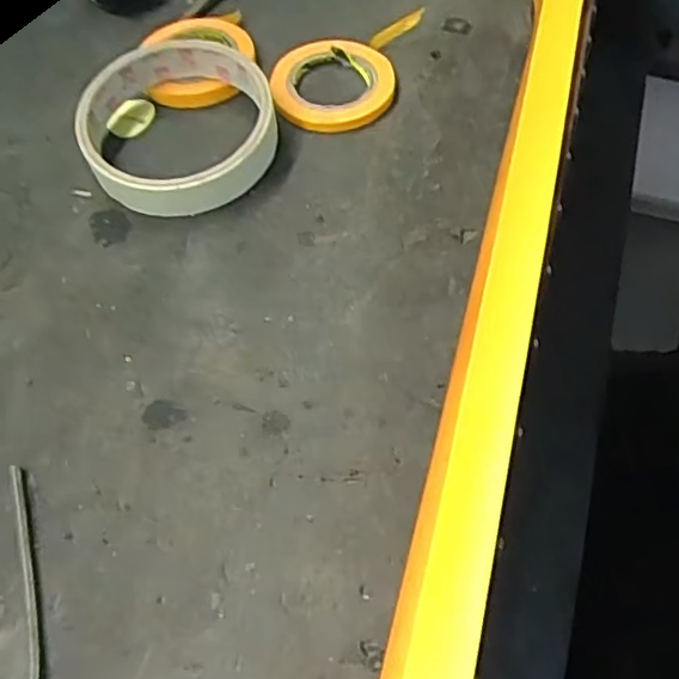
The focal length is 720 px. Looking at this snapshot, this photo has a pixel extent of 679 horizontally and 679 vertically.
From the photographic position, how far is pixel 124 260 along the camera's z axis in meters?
0.297

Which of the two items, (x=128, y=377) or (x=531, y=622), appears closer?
(x=531, y=622)

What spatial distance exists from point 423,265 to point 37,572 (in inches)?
6.97

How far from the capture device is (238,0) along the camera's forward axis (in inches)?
15.62

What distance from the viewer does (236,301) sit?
0.928ft

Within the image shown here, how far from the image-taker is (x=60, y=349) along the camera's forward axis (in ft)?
0.901

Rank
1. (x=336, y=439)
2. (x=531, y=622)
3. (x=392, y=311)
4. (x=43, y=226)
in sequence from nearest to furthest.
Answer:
1. (x=531, y=622)
2. (x=336, y=439)
3. (x=392, y=311)
4. (x=43, y=226)

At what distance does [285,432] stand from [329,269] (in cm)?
7.2

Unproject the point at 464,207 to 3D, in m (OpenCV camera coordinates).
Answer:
(0.053, -0.056, 0.302)

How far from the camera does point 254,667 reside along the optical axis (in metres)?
0.213

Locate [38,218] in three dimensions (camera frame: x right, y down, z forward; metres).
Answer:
(-0.131, -0.053, 0.313)

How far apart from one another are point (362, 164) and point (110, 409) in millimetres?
151

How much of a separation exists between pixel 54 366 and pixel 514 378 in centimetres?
17.2

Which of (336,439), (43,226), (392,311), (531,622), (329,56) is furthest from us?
(329,56)

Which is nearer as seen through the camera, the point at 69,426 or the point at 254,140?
the point at 69,426

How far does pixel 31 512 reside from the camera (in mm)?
241

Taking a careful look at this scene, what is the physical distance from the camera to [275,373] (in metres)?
0.265

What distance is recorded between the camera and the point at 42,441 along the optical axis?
254 millimetres

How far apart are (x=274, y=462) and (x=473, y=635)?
102mm

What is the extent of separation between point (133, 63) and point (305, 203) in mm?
108

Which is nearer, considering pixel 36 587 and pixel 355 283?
pixel 36 587

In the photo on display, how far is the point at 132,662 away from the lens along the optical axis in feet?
0.706

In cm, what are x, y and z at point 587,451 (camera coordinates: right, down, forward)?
(8.5, 3.8, 24.7)
